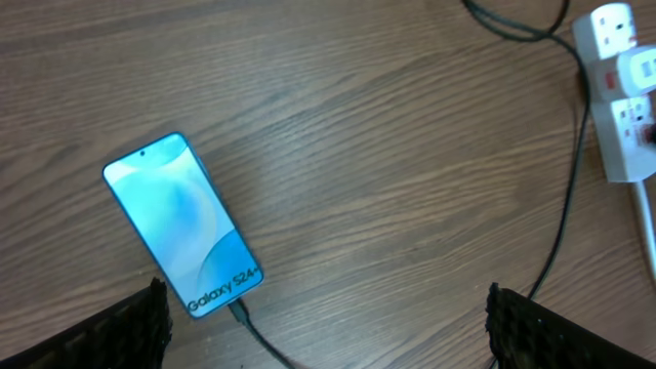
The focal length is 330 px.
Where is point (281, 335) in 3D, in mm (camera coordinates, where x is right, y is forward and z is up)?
(-47, 327, -148)

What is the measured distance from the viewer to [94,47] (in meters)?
0.281

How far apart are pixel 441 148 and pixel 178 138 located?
0.261m

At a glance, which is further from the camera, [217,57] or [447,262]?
[447,262]

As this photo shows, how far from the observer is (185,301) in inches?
11.72

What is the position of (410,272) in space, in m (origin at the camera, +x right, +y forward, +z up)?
(0.087, 0.356, -0.093)

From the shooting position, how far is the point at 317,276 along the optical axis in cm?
33.3

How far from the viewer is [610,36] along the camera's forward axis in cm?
37.4

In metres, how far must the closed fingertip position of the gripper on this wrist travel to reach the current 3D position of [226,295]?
0.240

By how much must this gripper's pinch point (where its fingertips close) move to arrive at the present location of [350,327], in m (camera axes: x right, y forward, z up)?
(0.023, 0.248, -0.113)

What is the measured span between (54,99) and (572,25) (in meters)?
0.543

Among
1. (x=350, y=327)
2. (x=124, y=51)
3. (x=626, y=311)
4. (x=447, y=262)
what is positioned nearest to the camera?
(x=124, y=51)

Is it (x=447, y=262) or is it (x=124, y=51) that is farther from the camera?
(x=447, y=262)

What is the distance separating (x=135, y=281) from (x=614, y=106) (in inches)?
21.19

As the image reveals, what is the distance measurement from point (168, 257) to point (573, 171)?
0.459 meters

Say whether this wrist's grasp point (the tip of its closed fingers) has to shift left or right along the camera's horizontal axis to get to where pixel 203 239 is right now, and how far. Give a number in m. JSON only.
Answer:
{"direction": "left", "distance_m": 0.112}

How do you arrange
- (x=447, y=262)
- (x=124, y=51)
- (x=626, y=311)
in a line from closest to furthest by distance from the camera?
(x=124, y=51), (x=447, y=262), (x=626, y=311)

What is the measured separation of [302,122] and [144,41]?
0.511ft

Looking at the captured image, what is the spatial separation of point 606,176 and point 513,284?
0.185m

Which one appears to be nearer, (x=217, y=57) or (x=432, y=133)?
(x=217, y=57)

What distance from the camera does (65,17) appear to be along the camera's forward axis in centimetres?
27.6

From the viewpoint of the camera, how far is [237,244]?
305mm

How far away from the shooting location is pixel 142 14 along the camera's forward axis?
0.289m

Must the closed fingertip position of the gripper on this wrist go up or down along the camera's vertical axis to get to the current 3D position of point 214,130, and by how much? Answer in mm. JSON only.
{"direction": "up", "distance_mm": 84}

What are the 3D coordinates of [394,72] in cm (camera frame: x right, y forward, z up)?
(6.7, 34.3, 11.7)

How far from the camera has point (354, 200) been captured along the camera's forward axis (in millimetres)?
339

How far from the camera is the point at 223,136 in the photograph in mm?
308
